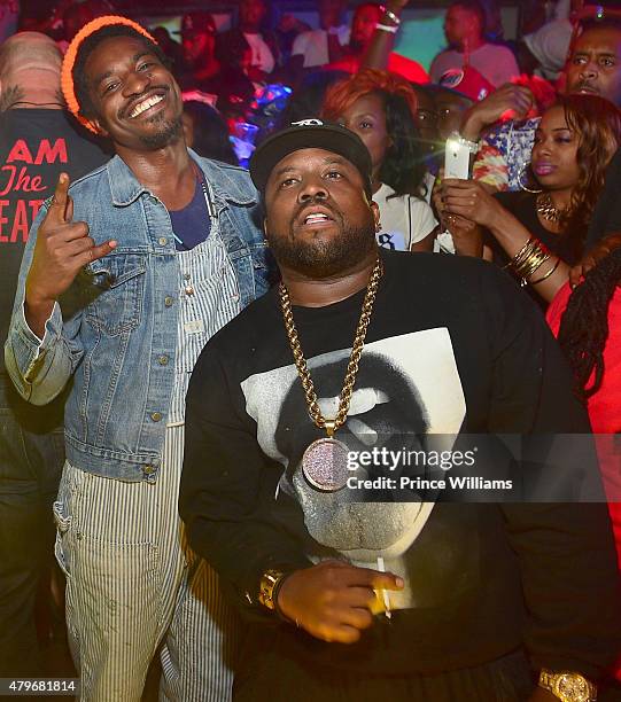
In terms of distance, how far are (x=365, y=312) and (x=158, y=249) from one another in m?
0.72

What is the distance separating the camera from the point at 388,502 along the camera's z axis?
163 cm

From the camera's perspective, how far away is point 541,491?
5.11 ft

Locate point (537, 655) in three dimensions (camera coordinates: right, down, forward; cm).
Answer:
(41, 54, 154)

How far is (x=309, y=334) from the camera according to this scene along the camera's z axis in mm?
1672

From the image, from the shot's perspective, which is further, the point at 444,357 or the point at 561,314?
the point at 561,314

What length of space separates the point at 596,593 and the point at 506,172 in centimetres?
167

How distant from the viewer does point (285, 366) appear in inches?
64.8

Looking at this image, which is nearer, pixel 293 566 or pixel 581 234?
pixel 293 566

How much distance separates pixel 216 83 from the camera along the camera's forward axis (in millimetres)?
4102

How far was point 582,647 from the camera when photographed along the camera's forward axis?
1504 mm

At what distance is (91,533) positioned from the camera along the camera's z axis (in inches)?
82.9

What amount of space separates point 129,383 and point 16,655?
3.69ft

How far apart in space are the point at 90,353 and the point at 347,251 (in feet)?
2.58

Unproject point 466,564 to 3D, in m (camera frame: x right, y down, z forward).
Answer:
(0.29, 0.39, 1.58)

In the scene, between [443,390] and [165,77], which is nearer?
[443,390]

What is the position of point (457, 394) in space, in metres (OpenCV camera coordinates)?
(0.27, 0.08, 1.58)

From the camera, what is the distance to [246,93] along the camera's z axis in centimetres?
404

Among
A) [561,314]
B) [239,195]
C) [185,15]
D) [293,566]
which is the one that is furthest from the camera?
[185,15]

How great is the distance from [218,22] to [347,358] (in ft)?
10.5

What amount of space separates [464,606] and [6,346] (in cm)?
125

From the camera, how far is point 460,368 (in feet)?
5.18

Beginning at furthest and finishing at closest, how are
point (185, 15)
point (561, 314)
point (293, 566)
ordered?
point (185, 15), point (561, 314), point (293, 566)
